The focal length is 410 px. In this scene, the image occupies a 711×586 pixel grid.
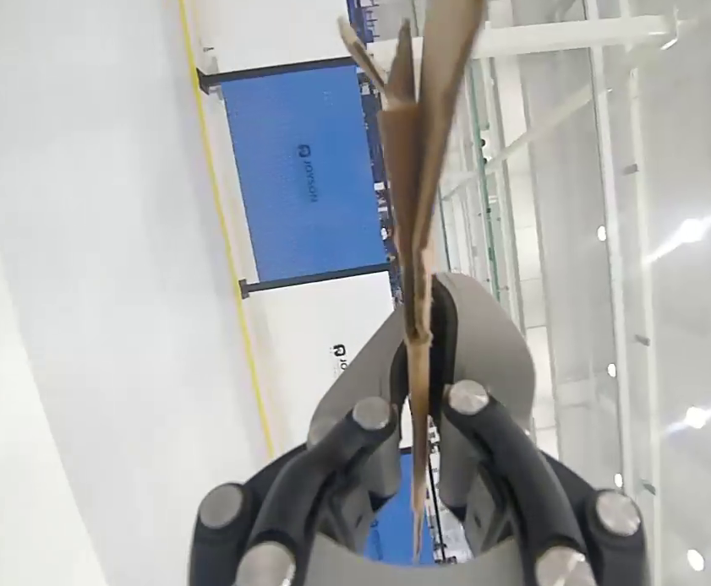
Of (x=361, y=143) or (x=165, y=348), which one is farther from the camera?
(x=361, y=143)

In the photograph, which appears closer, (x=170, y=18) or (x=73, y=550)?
(x=73, y=550)

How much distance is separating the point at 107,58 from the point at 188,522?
7.116 feet

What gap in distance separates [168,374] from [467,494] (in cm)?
216.7

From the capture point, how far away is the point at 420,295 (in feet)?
0.290

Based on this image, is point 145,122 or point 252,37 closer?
point 145,122

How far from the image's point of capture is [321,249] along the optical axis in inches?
122.19

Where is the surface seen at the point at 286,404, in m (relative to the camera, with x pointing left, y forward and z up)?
(0.520, 3.257, -0.873)

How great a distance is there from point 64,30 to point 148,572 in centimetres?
214.8

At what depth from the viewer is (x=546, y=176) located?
478.0 centimetres

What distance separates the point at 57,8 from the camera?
1.574 meters

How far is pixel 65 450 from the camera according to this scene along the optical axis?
1351 millimetres

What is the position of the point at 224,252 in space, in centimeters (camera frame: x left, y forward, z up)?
(88.5, 292.2, 29.0)

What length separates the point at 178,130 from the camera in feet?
8.146

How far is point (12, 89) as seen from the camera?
134.1cm

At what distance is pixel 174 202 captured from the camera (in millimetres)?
2324

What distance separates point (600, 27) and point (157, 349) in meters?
4.513
